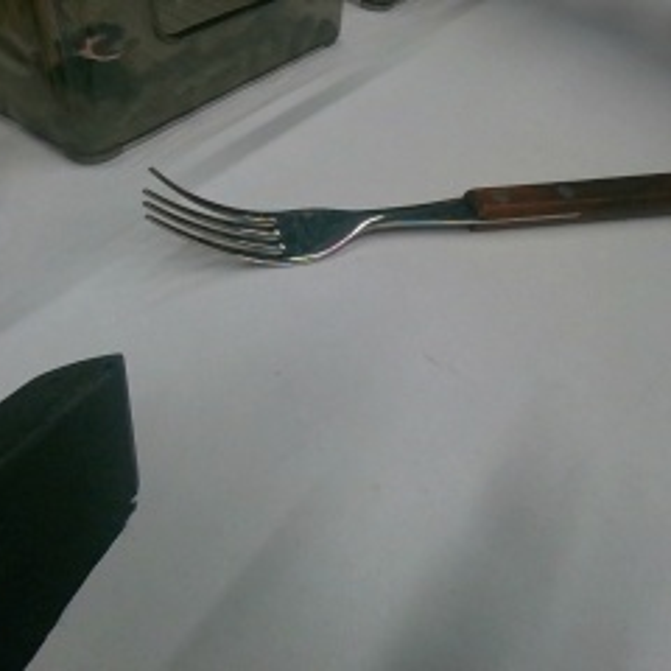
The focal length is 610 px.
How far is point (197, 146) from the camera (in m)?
0.218
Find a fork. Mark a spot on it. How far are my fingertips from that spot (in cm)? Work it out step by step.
Where the fingertips would meet: pixel (421, 376), depth: about 11.4 cm
Fork: pixel (283, 236), depth: about 19.0 cm
Forward = object depth - fingertip depth = 19.0 - 11.4 = 7.6 cm
Right of the fingertips: about -3.6 cm
Down from the fingertips: about -3.9 cm
Distance = sqrt(forward^2 + right^2 + down^2) = sqrt(7.6^2 + (-3.6)^2 + (-3.9)^2) = 9.3 cm
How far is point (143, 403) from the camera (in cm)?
14.7
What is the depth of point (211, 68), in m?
0.223
